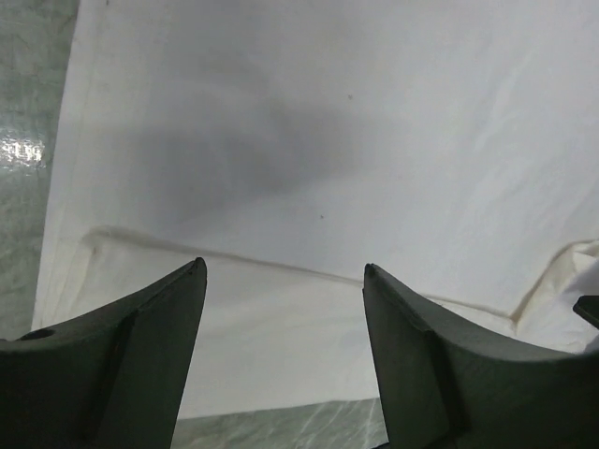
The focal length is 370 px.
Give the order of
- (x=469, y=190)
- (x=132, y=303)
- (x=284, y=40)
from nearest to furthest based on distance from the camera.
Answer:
(x=132, y=303) < (x=284, y=40) < (x=469, y=190)

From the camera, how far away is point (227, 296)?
0.211 m

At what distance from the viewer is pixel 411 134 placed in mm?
209

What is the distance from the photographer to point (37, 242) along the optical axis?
0.500 feet

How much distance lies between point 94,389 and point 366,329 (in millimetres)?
241

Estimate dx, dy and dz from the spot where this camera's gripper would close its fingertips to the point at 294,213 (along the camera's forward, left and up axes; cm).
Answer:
(5.2, -0.4, 2.5)

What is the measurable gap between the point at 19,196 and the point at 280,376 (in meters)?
0.203

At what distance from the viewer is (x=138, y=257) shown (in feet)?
0.575

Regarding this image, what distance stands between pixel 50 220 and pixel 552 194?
35.6 cm

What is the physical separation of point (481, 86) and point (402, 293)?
0.166 meters

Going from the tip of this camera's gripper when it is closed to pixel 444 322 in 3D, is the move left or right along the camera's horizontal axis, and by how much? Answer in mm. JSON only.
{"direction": "right", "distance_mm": 40}

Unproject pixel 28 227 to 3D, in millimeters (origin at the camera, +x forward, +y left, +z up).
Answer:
(148, 110, 0)

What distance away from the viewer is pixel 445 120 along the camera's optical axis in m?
0.215

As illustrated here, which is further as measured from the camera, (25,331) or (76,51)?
(25,331)

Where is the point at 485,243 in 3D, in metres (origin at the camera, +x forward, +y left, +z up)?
(0.300, -0.154, -0.014)

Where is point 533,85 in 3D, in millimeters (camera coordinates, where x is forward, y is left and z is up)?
(231, -150, 90)

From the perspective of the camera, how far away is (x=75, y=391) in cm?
6.4

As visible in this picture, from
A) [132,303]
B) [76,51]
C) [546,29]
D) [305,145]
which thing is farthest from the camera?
[546,29]

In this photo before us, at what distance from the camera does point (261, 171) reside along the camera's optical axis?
18.1 cm

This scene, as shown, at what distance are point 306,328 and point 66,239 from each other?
15.9 centimetres

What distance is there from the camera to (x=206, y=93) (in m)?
0.152

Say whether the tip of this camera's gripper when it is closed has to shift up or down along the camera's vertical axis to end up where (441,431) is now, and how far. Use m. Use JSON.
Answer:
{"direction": "down", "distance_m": 0.022}

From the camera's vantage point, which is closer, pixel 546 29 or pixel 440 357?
pixel 440 357

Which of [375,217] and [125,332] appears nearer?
[125,332]

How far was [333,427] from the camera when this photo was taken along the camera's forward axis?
1.151ft

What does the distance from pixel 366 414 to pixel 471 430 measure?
13.56 inches

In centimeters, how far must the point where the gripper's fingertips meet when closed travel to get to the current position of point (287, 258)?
6.7
